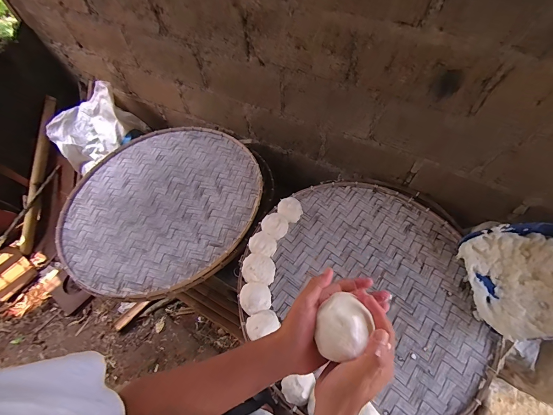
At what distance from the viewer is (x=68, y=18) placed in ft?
3.66

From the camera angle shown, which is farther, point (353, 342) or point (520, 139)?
point (520, 139)

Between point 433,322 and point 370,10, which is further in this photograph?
point 433,322

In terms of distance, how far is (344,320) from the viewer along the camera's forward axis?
355 mm

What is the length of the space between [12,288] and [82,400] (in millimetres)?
1544

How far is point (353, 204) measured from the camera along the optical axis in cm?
97.7

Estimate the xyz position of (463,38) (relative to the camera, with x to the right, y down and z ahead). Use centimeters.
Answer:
(38.4, -34.7, 59.3)

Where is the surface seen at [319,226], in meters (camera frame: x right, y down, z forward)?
(0.139, 0.062, 0.936)

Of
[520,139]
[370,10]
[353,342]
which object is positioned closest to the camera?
[353,342]

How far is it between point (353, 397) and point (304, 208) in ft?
2.23

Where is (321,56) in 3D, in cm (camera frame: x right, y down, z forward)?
(12.1, -40.3, 76.9)

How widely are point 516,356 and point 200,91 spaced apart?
130.0 centimetres

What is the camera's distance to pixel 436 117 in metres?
0.76

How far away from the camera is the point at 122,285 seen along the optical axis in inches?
32.53

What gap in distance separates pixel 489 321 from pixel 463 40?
25.86 inches

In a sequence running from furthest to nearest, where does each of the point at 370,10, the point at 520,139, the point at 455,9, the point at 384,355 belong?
the point at 520,139 > the point at 370,10 > the point at 455,9 > the point at 384,355

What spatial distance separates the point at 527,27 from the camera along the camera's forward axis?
53.3 cm

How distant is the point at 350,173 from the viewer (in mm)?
1086

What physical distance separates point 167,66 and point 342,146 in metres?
0.71

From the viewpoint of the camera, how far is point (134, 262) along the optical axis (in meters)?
0.87

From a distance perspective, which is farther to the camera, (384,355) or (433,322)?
(433,322)

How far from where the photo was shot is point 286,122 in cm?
103.9

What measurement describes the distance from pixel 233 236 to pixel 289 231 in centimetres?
17.9
